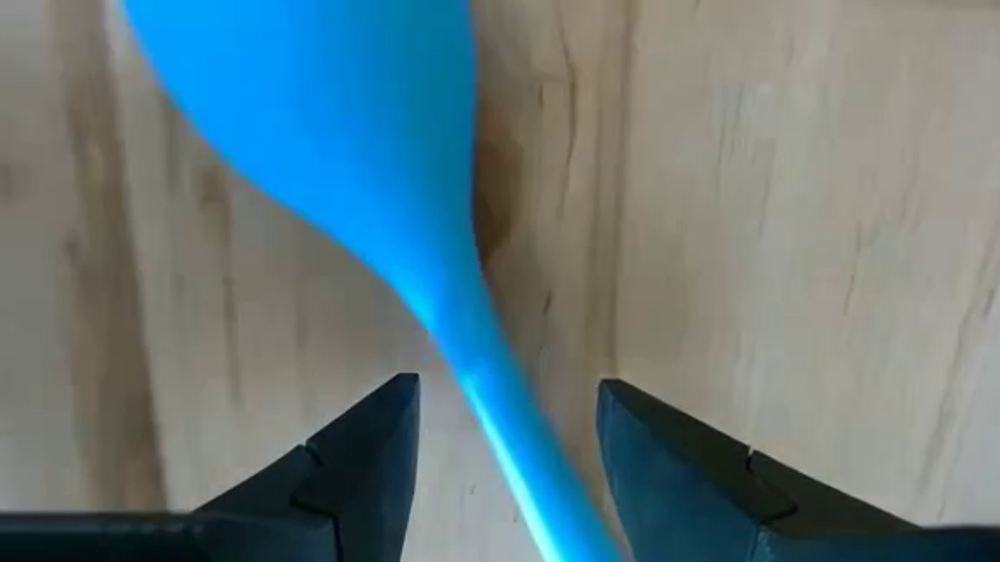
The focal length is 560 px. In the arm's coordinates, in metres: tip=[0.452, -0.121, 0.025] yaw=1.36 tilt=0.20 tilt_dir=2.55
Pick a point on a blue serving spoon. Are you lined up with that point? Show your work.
Blue serving spoon: at (320, 86)
Spot straight below the gripper: (510, 411)
Gap right in the picture ≈ -0.033 m
Gap up in the picture ≈ 0.056 m
Picture right, in the arm's axes = (cos(yaw), sin(yaw)) = (cos(1.36), sin(1.36)) = (0.209, 0.978)
Picture up, in the arm's axes = (-sin(yaw), cos(yaw)) = (-0.978, 0.209)
Move = gap right × picture right + gap up × picture up = -0.033 × (0.209, 0.978) + 0.056 × (-0.978, 0.209) = (-0.062, -0.021) m
Target = tip + move = (0.452, -0.121) + (-0.062, -0.021) = (0.390, -0.142) m
Length of the move = √((-0.062)² + (-0.021)²) = 0.065 m
Lined up (within 0.02 m)? 0.065 ≥ 0.02, so no
